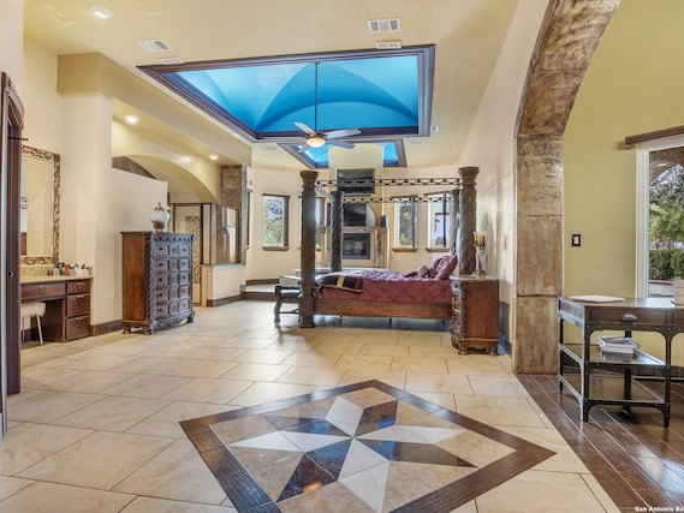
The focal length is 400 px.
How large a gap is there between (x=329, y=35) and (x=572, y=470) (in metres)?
4.65

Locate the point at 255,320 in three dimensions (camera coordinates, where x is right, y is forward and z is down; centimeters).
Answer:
(-141, 651, 104)

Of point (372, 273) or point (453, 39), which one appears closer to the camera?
point (453, 39)

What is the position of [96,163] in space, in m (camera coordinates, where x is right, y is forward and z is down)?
(-3.16, 5.21, -1.19)

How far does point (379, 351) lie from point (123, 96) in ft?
15.8

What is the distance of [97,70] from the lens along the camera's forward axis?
16.8ft

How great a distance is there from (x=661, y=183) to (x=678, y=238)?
58 cm

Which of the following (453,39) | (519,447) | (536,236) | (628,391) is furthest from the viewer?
(453,39)

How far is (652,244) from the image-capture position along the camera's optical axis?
3842mm

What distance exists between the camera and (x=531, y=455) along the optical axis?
2.17m

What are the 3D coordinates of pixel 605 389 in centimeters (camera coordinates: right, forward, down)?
(193, 285, 98)

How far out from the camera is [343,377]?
3.56 metres

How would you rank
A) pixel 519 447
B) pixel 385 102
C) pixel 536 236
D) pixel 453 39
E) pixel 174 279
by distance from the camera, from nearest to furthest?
pixel 519 447 → pixel 536 236 → pixel 453 39 → pixel 174 279 → pixel 385 102

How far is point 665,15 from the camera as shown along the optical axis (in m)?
3.42

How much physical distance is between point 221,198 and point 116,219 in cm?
352

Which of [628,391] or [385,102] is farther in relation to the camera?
[385,102]

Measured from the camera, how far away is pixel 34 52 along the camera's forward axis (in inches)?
194

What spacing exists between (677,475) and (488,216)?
4150mm

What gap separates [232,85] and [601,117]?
583cm

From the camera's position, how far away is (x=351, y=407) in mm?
2866

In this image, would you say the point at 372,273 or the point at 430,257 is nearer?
the point at 372,273

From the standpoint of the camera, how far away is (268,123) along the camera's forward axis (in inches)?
326

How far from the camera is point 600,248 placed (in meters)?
3.78
